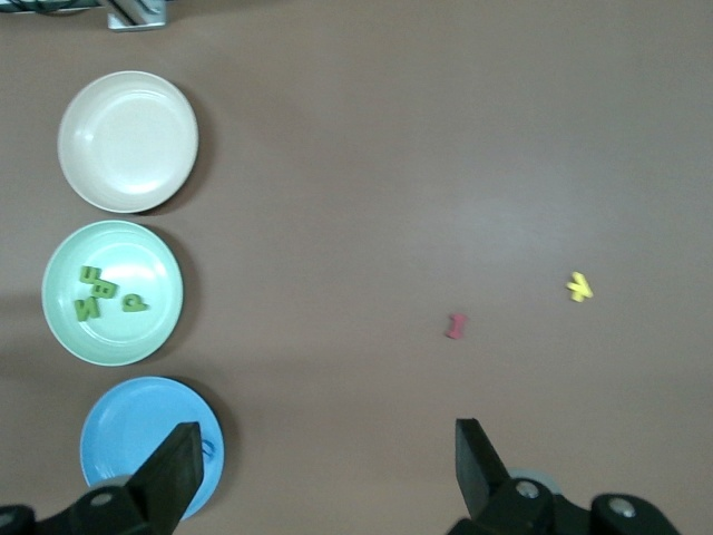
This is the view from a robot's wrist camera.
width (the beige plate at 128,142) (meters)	0.203
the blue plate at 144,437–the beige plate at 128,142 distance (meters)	0.418
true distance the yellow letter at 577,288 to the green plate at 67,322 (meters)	0.696
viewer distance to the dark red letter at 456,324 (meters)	0.571
